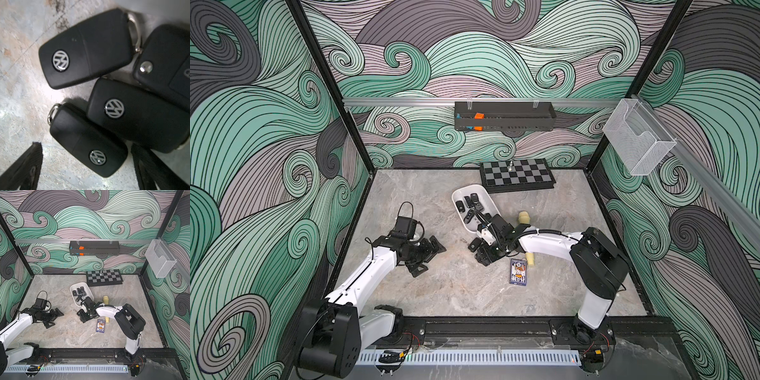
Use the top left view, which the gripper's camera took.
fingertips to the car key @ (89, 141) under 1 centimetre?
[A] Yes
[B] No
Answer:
B
